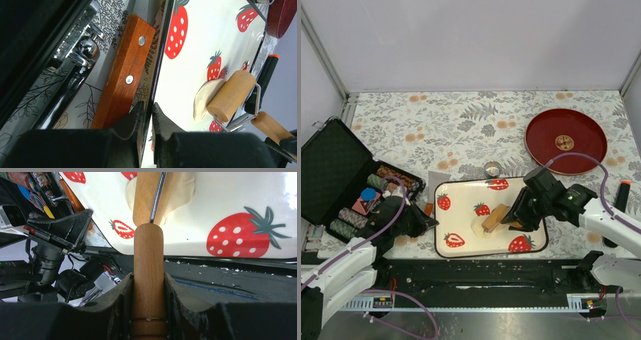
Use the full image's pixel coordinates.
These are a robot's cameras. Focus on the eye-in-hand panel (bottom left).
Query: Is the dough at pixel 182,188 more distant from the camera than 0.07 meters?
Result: yes
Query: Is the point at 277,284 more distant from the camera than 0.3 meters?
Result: no
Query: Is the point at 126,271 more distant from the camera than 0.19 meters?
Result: yes
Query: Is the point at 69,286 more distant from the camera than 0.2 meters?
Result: yes
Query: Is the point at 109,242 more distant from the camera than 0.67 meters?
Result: no
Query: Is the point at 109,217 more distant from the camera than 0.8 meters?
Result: no
